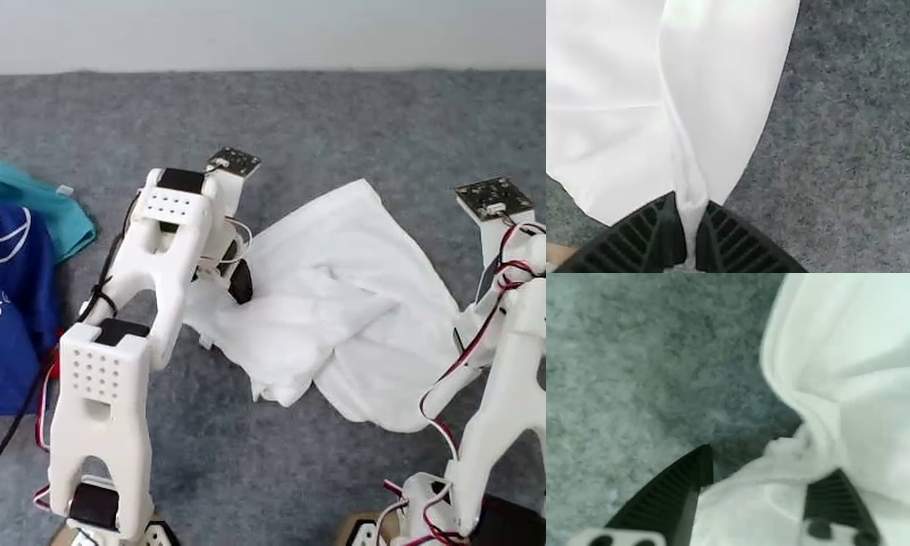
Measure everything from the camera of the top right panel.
Q: I want the one farther from the camera, point (655, 222) or the white shirt at (639, 38). Answer in a sentence.
A: Checking point (655, 222) against the white shirt at (639, 38), the farther from the camera turns out to be the white shirt at (639, 38).
Q: camera to point (816, 233) distance pls
In cm, please. Roughly is fine. Answer in a sentence.
A: The depth of point (816, 233) is 25 centimeters.
Q: For point (904, 86) and point (633, 70), which is farther from the camera? Answer in a sentence.
A: Between point (633, 70) and point (904, 86), the one that lies farther from the camera is point (904, 86).
